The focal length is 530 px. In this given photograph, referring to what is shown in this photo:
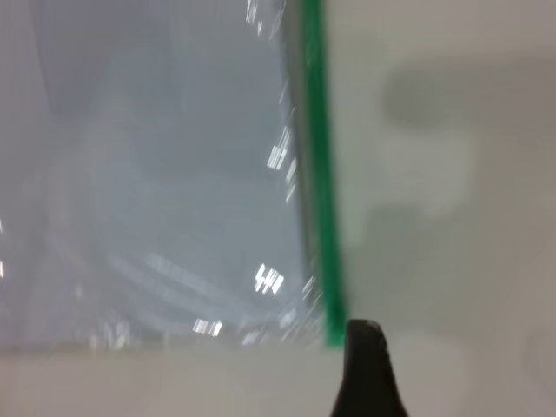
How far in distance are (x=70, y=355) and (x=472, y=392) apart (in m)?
0.195

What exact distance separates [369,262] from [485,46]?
0.328 ft

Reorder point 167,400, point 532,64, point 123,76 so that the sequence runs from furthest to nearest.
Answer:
point 167,400 → point 123,76 → point 532,64

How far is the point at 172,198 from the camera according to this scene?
0.244 m

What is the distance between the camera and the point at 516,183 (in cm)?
22.0

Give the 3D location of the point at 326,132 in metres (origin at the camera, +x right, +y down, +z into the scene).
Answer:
(0.023, -0.035, 0.227)

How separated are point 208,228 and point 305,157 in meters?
0.056

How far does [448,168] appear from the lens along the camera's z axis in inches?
8.75

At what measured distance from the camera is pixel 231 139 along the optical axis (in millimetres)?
233

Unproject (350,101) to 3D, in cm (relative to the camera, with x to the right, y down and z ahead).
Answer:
(3.2, -4.7, 22.2)

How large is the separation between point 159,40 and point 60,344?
0.517ft

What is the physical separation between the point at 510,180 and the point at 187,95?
14.1cm

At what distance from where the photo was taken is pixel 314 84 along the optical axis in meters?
0.223

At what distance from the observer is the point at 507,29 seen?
205mm

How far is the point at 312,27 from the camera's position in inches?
8.59

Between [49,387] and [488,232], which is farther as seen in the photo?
[49,387]

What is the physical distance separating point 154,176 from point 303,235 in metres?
0.074

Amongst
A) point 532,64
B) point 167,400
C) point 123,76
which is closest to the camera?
point 532,64

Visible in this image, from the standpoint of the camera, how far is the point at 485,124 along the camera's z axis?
21.6 cm

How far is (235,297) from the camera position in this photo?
0.819 feet

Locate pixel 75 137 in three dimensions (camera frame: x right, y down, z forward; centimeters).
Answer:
(-9.1, -3.5, 24.5)

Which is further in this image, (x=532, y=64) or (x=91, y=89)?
(x=91, y=89)
